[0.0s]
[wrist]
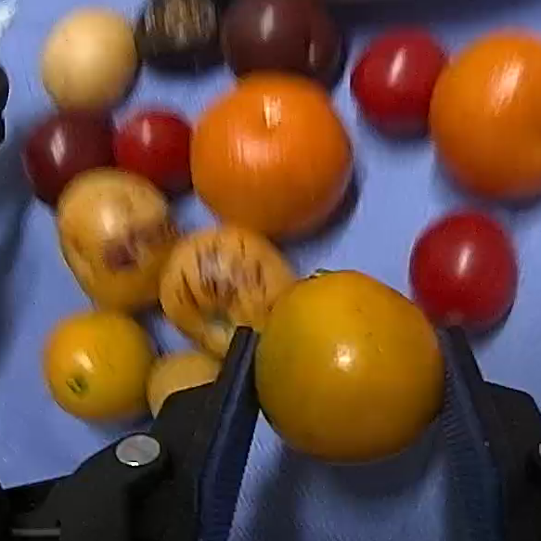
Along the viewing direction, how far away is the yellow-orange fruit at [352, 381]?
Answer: I'd say 9.4 centimeters.
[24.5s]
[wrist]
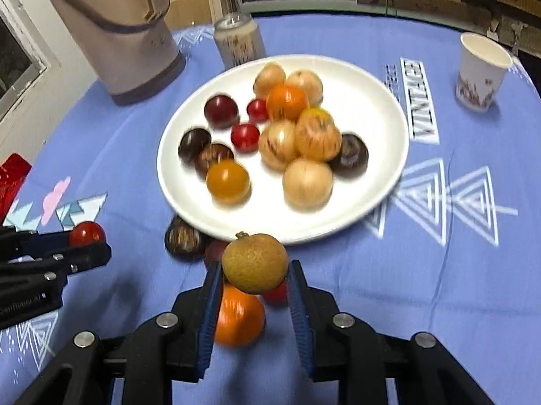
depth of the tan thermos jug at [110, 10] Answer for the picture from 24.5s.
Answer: 28.1 centimeters.
